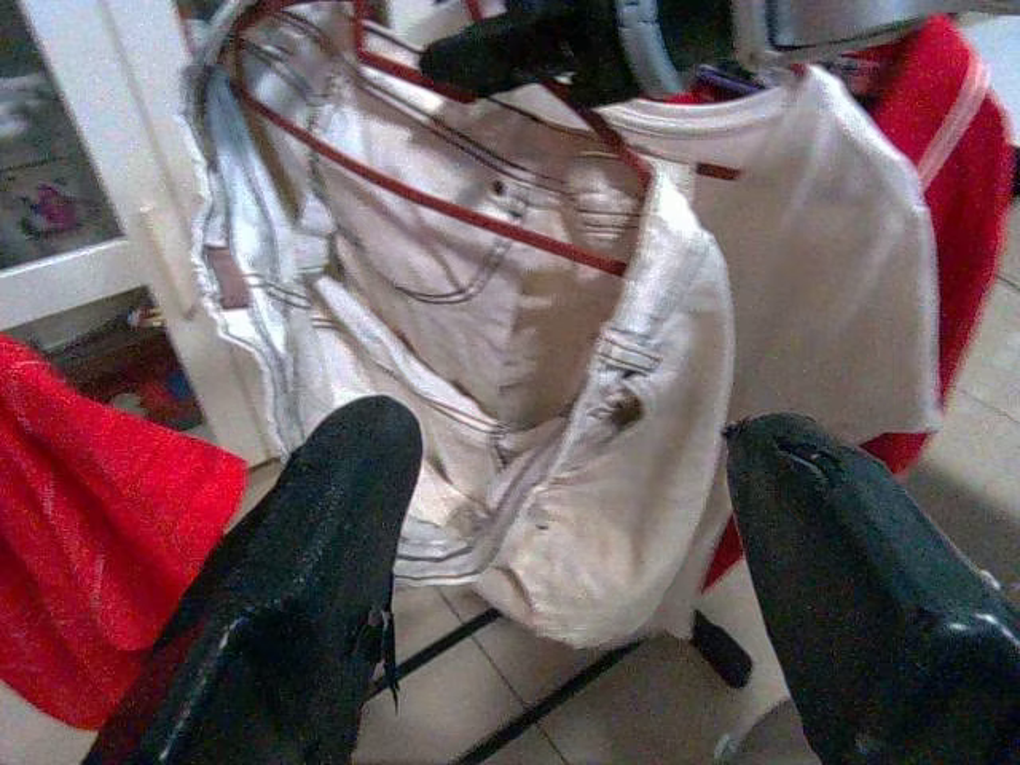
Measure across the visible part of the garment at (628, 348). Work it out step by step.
Real size ≈ 37.3 cm
Endpoints: (258, 297), (932, 390)
Size in pixels = sqrt((932 - 258)^2 + (390 - 297)^2) = 680 px
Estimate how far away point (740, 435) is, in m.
0.098
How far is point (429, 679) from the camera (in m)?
0.854
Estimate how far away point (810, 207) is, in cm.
31.9
